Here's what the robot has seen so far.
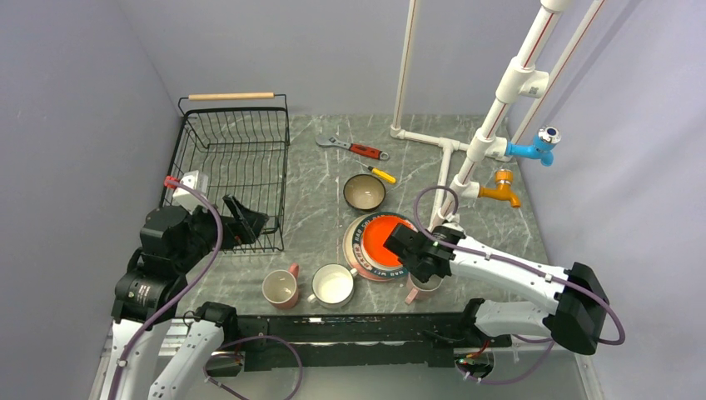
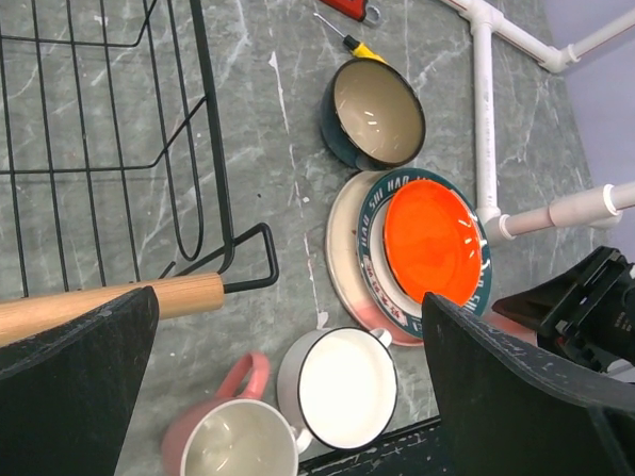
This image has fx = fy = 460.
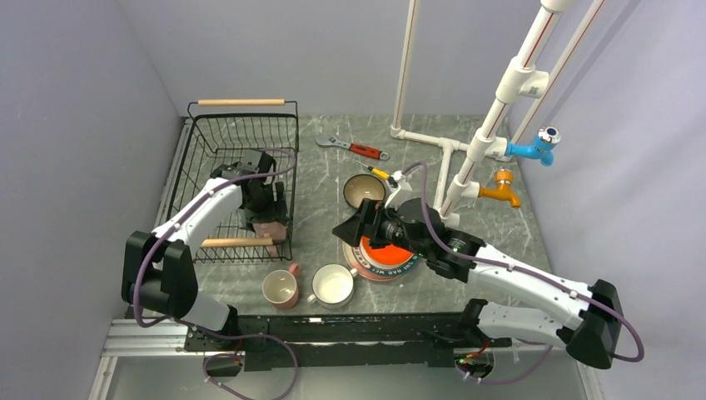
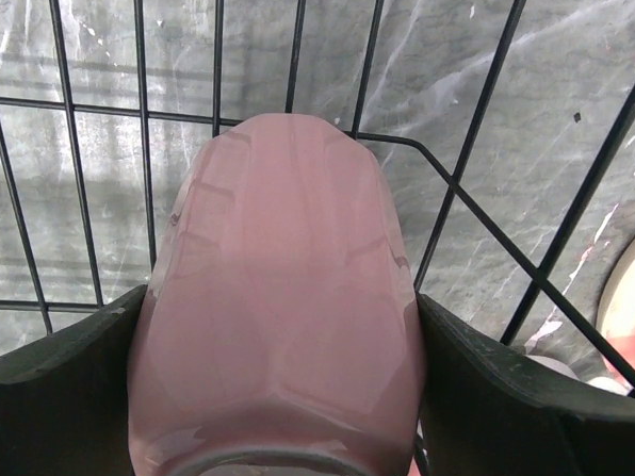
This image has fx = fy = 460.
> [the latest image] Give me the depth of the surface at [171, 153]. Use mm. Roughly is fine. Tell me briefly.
About 201 millimeters from the camera.
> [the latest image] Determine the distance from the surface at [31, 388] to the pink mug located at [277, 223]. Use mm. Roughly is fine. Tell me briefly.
Around 62 millimeters, point to point.
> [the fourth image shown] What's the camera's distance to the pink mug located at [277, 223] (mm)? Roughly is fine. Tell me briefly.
It's 114 millimeters away.
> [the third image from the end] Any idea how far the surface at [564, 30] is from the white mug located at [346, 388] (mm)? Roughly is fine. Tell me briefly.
They're about 804 millimeters apart.
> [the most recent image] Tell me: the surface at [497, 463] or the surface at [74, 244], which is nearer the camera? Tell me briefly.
The surface at [497, 463] is the nearer one.
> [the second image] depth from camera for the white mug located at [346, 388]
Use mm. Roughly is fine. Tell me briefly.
It's about 426 millimeters away.
